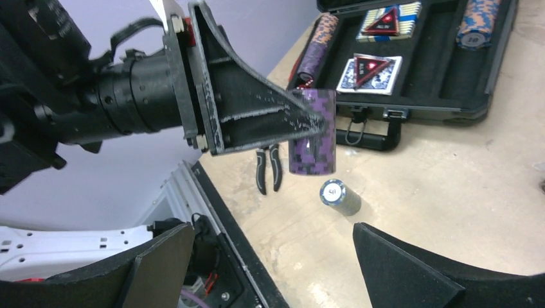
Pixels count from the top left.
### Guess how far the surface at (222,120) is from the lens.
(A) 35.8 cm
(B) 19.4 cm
(B)

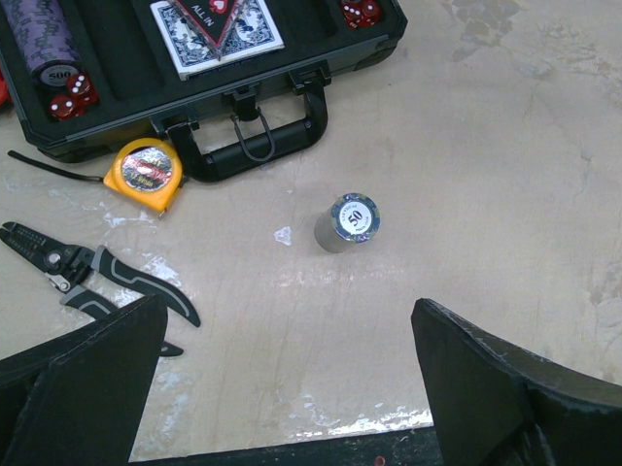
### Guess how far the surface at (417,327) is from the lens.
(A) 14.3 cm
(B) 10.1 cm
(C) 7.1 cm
(A)

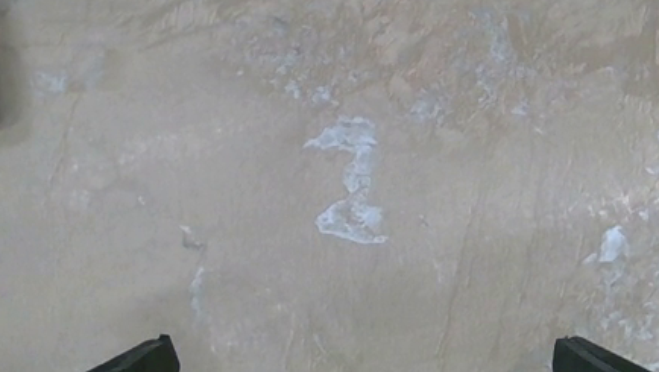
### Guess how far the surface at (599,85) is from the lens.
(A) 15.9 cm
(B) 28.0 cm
(B)

